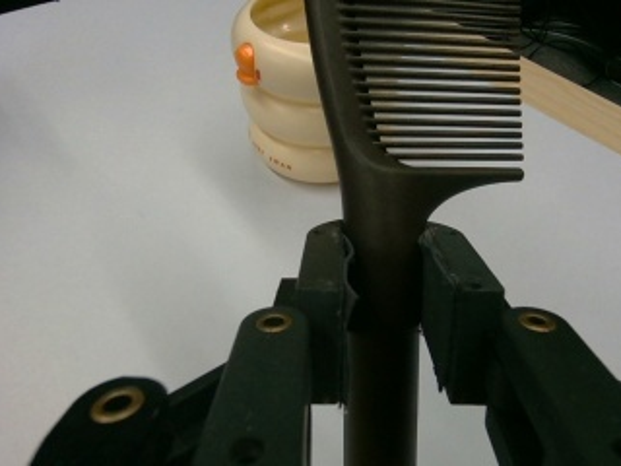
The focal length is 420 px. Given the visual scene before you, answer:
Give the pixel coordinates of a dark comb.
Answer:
(422,117)

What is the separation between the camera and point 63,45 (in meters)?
0.42

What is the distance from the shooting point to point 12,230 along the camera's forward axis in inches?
11.16

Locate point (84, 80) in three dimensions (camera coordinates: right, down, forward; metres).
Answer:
(-0.197, -0.134, 0.385)

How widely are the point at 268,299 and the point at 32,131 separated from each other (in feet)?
0.81

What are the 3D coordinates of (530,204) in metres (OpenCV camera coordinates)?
(0.149, -0.019, 0.273)

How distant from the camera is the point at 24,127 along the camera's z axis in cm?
34.8

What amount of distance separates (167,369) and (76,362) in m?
0.05

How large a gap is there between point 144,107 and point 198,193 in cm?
11.5

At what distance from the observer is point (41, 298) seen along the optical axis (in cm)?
25.2

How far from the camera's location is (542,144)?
0.31m

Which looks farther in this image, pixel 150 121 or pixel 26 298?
pixel 150 121

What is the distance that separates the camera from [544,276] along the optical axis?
9.42 inches

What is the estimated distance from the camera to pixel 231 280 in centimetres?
25.1

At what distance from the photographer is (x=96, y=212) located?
0.29 metres

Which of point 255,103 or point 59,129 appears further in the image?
point 59,129

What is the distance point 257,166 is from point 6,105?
225mm

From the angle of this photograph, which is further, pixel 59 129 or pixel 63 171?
pixel 59 129
